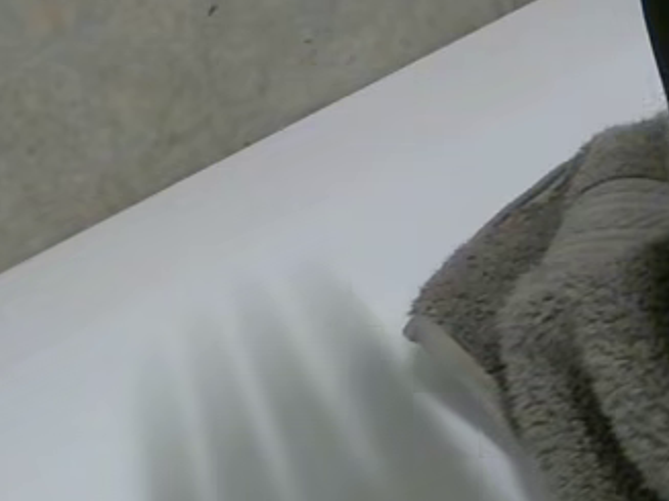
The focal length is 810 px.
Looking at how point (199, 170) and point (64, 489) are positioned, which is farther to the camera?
point (199, 170)

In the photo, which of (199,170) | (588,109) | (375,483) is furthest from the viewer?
(199,170)

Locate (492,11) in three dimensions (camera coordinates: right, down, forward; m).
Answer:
(0.121, -0.185, 0.603)

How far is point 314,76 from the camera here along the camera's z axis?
583 millimetres

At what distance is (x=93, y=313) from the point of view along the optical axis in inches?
17.43

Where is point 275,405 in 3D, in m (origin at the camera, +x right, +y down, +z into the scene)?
(-0.022, 0.058, 0.311)

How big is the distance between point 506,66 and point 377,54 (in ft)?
0.366

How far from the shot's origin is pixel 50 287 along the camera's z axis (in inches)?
19.87

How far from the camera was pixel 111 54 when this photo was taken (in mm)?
539

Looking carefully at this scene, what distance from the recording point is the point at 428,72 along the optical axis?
0.564m

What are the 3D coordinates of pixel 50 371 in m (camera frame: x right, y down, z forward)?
(-0.140, 0.059, 0.404)

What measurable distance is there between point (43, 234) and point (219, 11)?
0.199 metres

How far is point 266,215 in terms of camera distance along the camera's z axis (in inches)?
18.19

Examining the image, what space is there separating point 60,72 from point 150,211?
0.112m

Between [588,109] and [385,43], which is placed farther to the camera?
[385,43]

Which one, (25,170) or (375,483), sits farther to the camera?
(25,170)

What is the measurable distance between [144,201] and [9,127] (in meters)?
0.102

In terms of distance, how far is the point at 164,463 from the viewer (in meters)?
0.305

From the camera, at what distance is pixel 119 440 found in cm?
32.9

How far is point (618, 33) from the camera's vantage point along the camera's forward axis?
0.489m

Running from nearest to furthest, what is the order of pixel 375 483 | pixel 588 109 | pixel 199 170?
1. pixel 375 483
2. pixel 588 109
3. pixel 199 170

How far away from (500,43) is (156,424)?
0.364 metres

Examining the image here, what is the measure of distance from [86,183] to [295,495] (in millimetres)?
361
